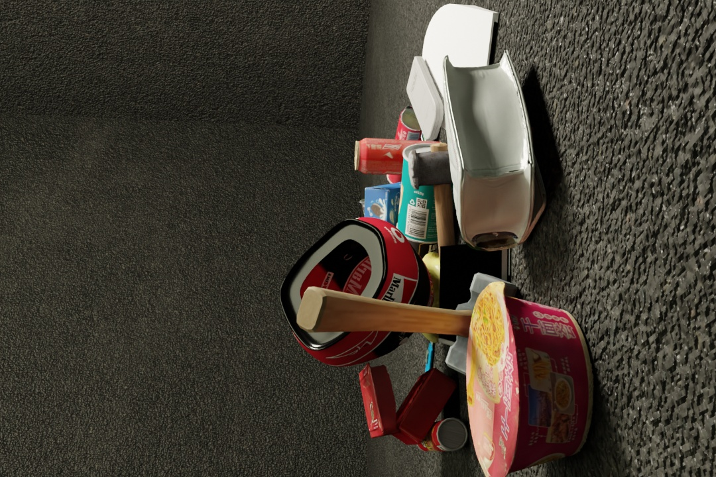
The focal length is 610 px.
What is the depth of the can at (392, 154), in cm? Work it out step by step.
Edge pixels: (358, 140), (436, 143)
Actual span across the view ≈ 14.8 cm
Apparent span = √((436 − 358)² + (143 − 140)²) = 78 px
Depth = focal length × actual span / apparent span = 610 × 14.8 / 78 = 115.7 cm
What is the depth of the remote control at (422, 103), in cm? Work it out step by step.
Edge pixels: (413, 59), (438, 136)
Actual span across the view ≈ 13.9 cm
Apparent span = √((438 − 413)² + (136 − 59)²) = 81 px
Depth = focal length × actual span / apparent span = 610 × 13.9 / 81 = 104.7 cm
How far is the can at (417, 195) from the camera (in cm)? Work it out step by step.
Edge pixels: (421, 144), (427, 244)
Actual span across the view ≈ 17.3 cm
Apparent span = √((427 − 421)² + (244 − 144)²) = 100 px
Depth = focal length × actual span / apparent span = 610 × 17.3 / 100 = 105.5 cm
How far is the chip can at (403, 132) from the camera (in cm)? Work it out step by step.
Edge pixels: (410, 106), (394, 183)
Actual span across the view ≈ 18.3 cm
Apparent span = √((410 − 394)² + (183 − 106)²) = 79 px
Depth = focal length × actual span / apparent span = 610 × 18.3 / 79 = 141.3 cm
